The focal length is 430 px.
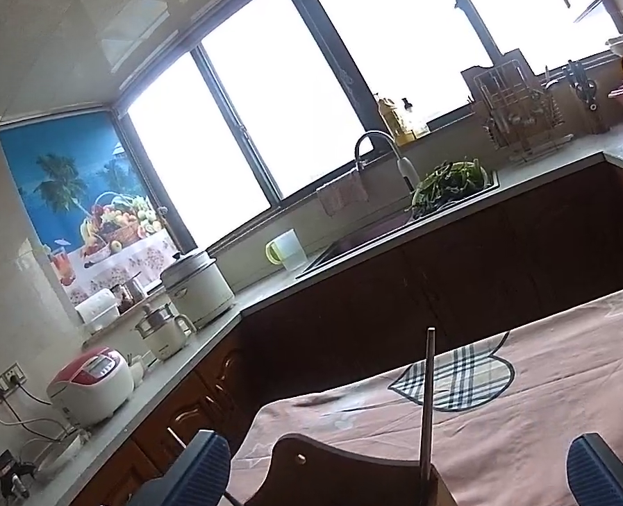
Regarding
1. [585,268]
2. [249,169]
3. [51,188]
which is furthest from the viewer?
[249,169]

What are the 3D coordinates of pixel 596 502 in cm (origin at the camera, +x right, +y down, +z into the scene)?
(6.7, 6.0, 7.3)

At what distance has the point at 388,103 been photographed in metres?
1.813

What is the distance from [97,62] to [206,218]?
3.870 ft

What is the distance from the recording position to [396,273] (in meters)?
1.401

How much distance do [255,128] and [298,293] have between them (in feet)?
3.737

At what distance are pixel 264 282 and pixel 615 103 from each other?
5.631 feet

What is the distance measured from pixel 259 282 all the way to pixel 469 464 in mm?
1847

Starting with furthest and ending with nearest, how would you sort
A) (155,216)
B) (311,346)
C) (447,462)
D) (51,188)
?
1. (155,216)
2. (51,188)
3. (311,346)
4. (447,462)

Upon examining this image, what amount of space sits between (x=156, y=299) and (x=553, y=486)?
176.8 centimetres

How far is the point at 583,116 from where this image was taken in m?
1.333

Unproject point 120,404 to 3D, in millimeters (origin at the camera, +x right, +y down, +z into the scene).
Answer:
(-672, 478, 1292)

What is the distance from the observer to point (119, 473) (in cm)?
98.9

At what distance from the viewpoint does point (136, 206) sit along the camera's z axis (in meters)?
2.420

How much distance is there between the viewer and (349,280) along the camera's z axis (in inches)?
57.99

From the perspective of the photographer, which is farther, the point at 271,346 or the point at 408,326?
the point at 271,346

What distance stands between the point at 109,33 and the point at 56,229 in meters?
0.986

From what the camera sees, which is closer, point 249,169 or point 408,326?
point 408,326

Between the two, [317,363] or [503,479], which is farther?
[317,363]

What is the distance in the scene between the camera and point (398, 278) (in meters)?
1.404

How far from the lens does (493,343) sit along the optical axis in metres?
0.537

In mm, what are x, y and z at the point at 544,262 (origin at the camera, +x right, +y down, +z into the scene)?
(722, 13, 1196)

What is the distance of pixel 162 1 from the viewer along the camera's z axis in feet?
5.871
